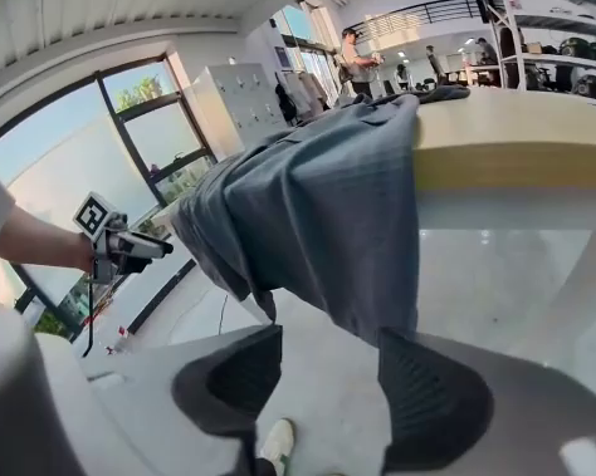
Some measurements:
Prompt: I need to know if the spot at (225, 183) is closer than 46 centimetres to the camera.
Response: Yes

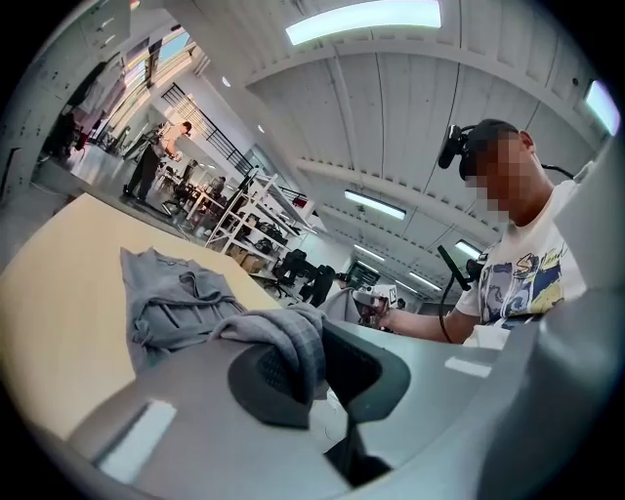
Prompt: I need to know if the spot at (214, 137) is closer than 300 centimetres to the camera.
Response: No

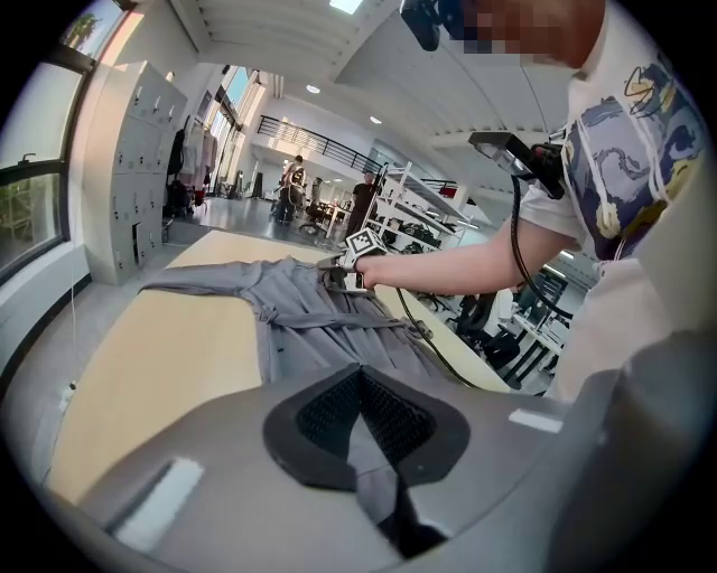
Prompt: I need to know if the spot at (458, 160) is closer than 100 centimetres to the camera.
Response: No

